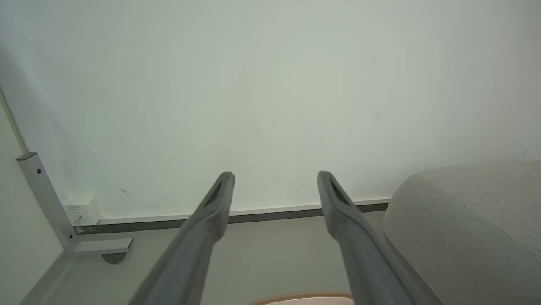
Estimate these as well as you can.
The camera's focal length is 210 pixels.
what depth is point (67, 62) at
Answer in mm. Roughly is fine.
521
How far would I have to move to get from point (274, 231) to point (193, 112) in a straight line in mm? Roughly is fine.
517
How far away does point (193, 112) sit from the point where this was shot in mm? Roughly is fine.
629
